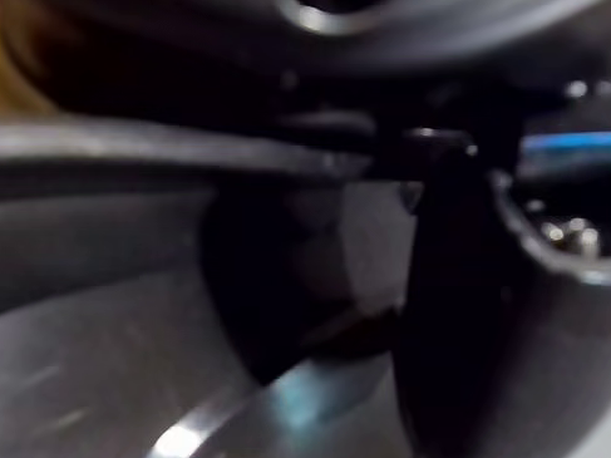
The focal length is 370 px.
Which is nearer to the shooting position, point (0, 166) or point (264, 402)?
point (0, 166)

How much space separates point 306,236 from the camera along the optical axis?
66mm

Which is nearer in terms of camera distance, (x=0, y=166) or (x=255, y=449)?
(x=0, y=166)

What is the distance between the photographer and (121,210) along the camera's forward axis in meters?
0.050

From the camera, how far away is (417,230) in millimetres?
55

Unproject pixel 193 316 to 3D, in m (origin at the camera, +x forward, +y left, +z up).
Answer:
(0.056, 0.017, -0.013)

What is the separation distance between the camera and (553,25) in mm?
48

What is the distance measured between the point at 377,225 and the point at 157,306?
43 mm

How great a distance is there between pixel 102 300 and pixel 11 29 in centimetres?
4.3

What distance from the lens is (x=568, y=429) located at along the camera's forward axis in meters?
0.052

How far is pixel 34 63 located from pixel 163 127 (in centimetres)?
2.7

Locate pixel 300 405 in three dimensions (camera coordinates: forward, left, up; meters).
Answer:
(0.066, 0.001, -0.032)

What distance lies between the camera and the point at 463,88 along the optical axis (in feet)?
0.159

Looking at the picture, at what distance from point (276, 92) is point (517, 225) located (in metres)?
0.034

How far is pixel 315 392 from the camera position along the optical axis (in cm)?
6.7

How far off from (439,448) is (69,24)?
8.2 centimetres

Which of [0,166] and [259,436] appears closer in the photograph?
[0,166]

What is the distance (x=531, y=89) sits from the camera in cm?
4.9

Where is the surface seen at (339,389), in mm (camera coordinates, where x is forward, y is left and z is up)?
(67, -6, -29)

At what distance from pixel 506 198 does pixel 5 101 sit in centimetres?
9.1

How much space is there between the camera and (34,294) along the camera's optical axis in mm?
46
